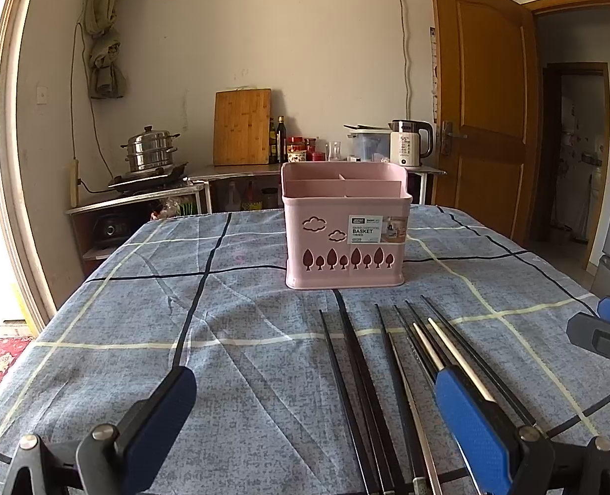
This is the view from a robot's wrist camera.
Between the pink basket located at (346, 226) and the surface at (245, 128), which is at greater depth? The surface at (245, 128) sits farther back.
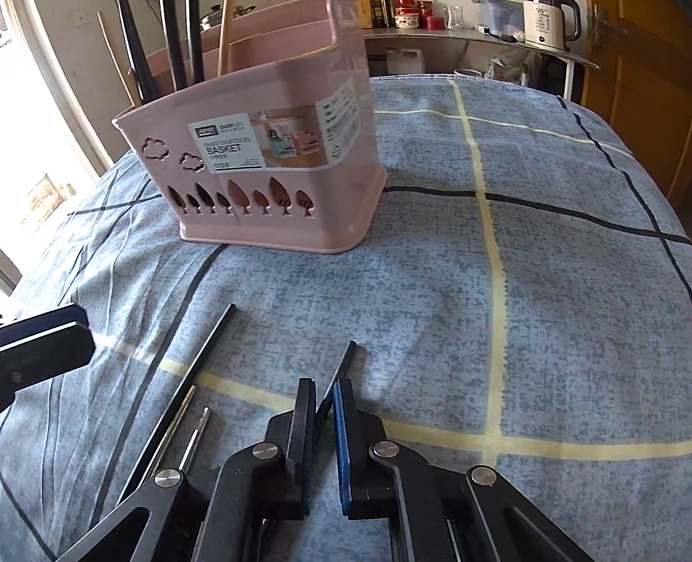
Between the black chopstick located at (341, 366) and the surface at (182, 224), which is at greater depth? The surface at (182, 224) sits farther back.
